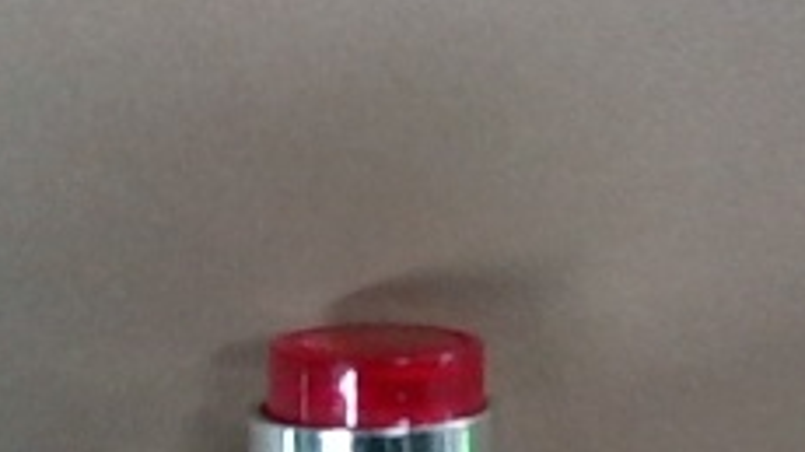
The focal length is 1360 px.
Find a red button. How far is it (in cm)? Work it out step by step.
Pixel: (344, 373)
Opposite edges: (271, 374), (484, 374)
Size in pixels = 484 - 271 = 213 px
Real size ≈ 2.3 cm
Distance = focal length * real size / size in pixels = 1360 * 2.3 / 213 = 14.7 cm
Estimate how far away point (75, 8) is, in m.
0.145
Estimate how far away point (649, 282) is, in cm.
15.7
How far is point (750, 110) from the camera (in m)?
0.153
